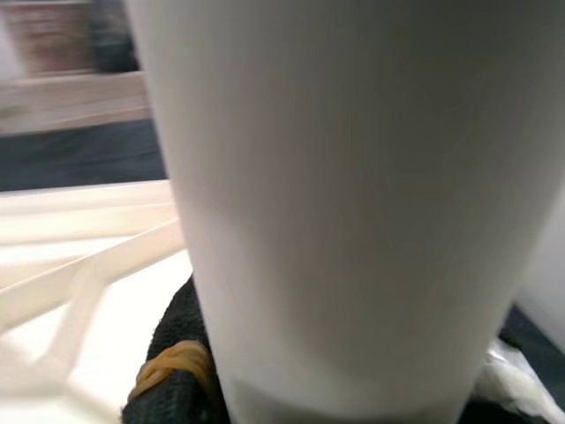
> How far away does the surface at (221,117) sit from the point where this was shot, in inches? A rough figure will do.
2in.
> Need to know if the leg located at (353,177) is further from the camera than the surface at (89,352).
No.
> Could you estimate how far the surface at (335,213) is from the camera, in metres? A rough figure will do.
0.05m.
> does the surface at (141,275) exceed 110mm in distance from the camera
Yes.
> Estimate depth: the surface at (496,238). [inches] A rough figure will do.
2in.
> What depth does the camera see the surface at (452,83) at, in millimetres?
41mm.
